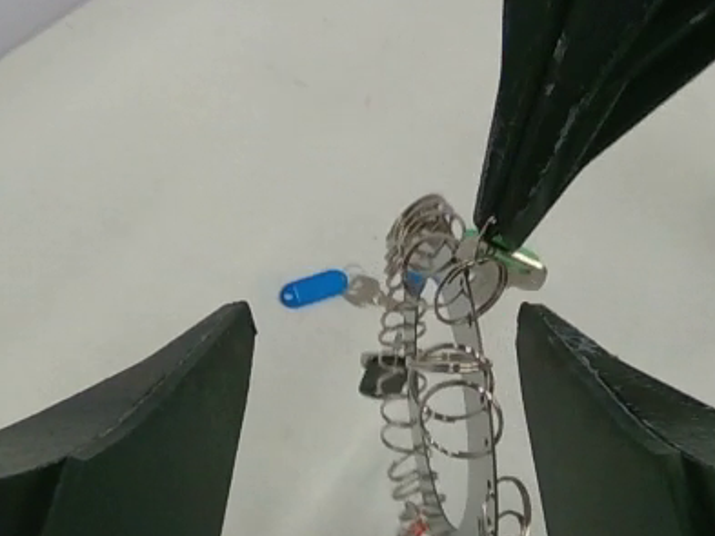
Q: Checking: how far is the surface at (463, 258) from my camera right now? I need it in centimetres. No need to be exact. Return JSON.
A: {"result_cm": 18}
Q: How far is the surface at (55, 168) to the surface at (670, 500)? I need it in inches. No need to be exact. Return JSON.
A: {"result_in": 24}
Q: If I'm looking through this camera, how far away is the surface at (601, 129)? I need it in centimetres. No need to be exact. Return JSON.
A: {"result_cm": 18}
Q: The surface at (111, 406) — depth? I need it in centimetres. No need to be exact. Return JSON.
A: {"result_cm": 9}
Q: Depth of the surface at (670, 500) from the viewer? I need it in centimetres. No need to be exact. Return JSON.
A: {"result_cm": 7}
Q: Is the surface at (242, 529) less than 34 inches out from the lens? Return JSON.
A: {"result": true}
